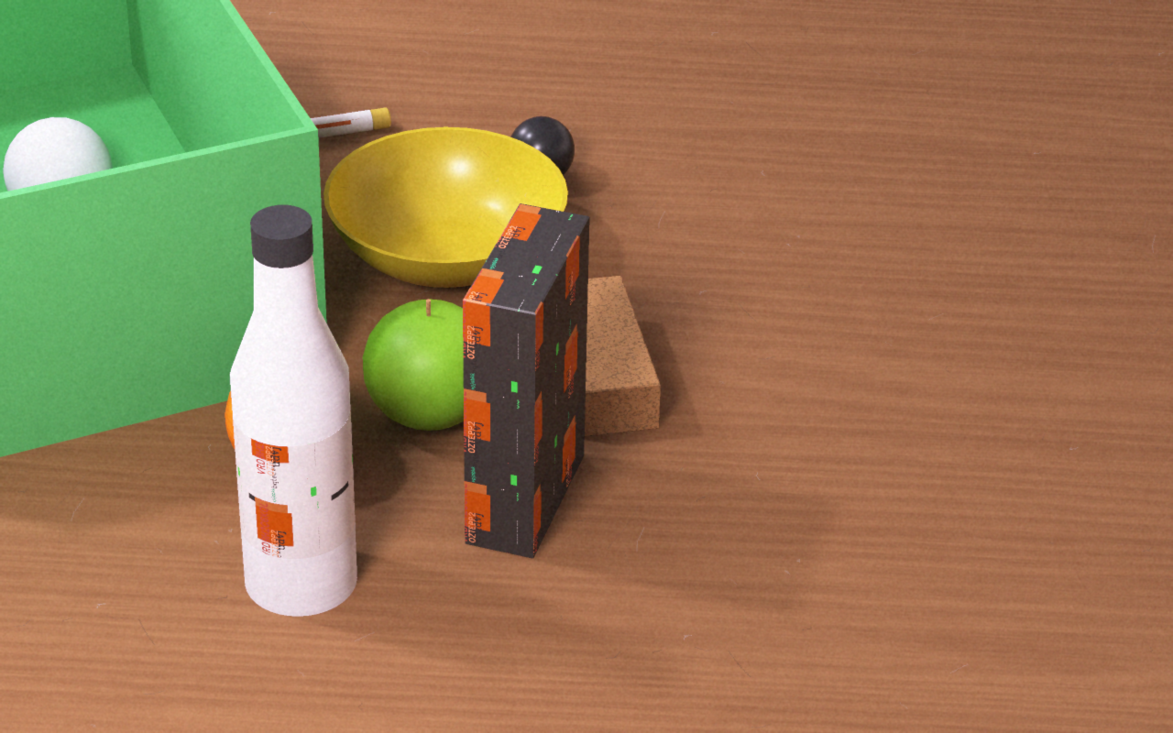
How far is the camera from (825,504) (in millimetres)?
1587

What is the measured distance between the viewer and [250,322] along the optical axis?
142.3cm

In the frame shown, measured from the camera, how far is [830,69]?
6.418 ft

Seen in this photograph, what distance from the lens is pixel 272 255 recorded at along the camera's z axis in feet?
4.54

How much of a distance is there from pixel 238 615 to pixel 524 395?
0.19 m

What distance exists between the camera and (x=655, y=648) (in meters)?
1.49

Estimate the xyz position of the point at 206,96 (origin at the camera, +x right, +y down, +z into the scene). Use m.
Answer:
(-0.235, -0.167, 1.764)

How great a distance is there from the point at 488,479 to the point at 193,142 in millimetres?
417

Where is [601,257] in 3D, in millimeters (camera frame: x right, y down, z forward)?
(9, -67, 1772)

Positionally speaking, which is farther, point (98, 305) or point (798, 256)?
point (798, 256)

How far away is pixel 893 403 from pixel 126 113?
567mm

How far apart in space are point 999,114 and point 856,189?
139 millimetres

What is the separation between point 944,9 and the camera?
2.02m

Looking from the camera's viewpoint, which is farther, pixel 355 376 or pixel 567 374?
pixel 355 376

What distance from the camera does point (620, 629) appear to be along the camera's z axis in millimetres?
1502

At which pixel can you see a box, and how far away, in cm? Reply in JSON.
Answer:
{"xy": [525, 378], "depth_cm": 147.2}

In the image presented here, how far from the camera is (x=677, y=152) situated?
73.59 inches
